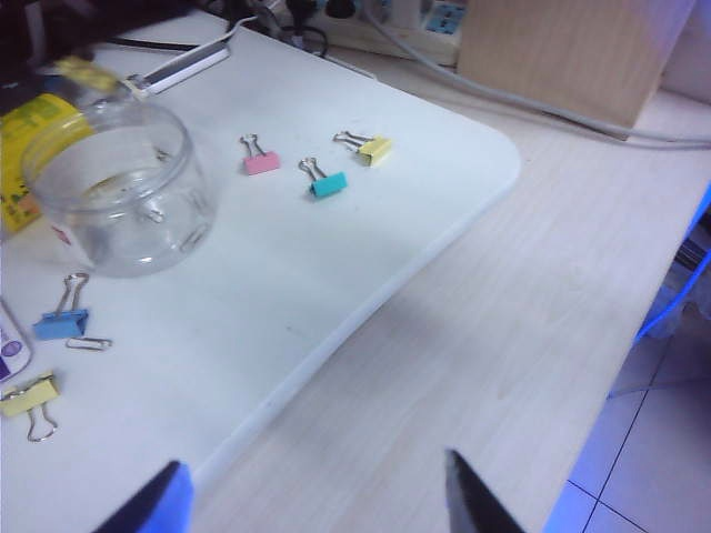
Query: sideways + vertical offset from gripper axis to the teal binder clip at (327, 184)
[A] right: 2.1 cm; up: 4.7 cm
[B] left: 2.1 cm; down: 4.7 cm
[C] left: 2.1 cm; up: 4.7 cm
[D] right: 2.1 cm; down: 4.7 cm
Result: B
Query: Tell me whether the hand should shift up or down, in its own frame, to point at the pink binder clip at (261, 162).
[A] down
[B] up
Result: A
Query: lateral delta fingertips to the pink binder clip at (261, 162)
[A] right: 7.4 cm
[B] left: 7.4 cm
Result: B
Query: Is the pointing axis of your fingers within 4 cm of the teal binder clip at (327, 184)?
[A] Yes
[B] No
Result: B
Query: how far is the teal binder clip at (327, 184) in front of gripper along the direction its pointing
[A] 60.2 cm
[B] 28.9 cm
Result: B
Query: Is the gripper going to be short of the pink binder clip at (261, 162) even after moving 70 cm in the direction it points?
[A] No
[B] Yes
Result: A
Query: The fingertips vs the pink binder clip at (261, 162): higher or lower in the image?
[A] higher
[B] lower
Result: B
